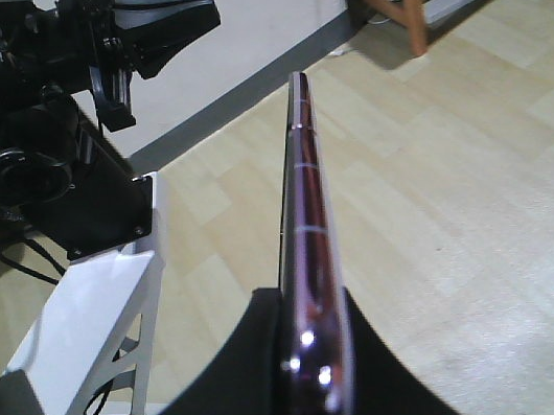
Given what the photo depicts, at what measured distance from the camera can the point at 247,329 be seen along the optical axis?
9.8 cm

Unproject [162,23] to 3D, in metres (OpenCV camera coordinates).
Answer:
(-0.081, -0.132, 0.375)

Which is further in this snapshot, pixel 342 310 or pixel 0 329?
pixel 0 329

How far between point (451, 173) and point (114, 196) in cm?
109.9

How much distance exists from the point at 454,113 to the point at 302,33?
1.917 feet

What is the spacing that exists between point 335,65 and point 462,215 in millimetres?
756

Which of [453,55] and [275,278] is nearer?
[275,278]

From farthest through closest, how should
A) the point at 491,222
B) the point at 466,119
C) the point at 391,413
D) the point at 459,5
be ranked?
the point at 459,5 > the point at 466,119 > the point at 491,222 > the point at 391,413

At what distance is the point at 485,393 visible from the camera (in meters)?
1.056

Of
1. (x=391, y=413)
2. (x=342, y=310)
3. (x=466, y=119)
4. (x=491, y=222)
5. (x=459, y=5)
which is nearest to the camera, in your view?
(x=391, y=413)

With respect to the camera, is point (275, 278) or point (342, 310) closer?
point (342, 310)

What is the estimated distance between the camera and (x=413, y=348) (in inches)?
45.37

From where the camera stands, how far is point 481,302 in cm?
116.1

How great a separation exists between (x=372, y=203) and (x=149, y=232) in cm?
96.1

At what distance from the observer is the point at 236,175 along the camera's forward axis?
63.88 inches

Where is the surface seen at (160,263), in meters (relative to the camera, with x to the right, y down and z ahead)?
(-0.123, 0.060, 0.562)

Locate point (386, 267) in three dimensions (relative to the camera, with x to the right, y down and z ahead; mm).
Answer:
(274, 150, 1285)

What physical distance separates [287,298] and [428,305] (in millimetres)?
1169

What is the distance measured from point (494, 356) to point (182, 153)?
1.148 metres

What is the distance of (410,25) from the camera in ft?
5.287

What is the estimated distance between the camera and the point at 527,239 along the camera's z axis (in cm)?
121.1

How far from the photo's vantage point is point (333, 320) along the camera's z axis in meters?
0.095

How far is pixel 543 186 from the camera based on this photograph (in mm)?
1277
